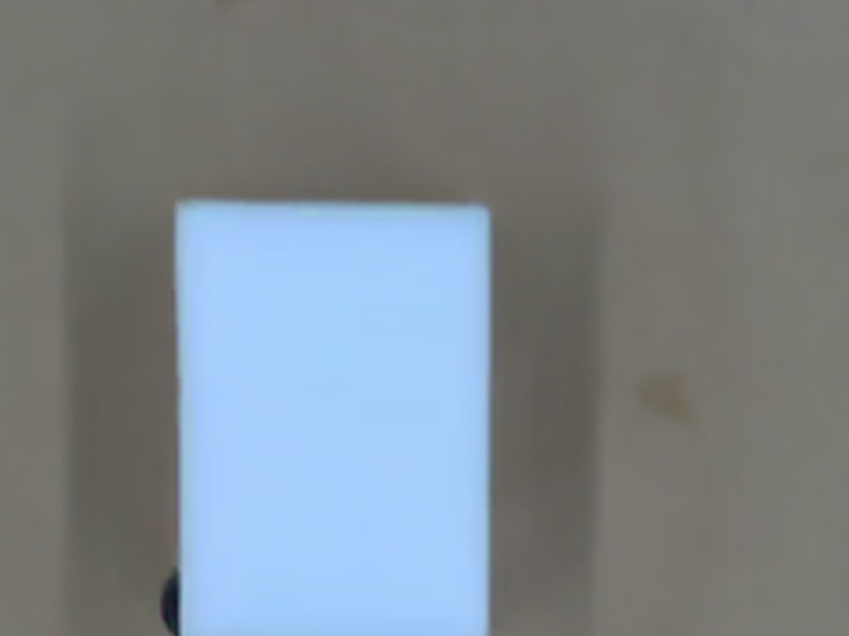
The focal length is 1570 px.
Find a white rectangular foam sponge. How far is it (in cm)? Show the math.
Location: (330, 288)
Edge pixels: (179, 428), (487, 428)
Apparent size = 487 - 179 = 308 px
Real size ≈ 6.8 cm
Distance = focal length × real size / apparent size = 1570 × 6.8 / 308 = 34.7 cm
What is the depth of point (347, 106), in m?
0.375
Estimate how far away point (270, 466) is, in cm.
34.6
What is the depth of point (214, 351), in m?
0.342
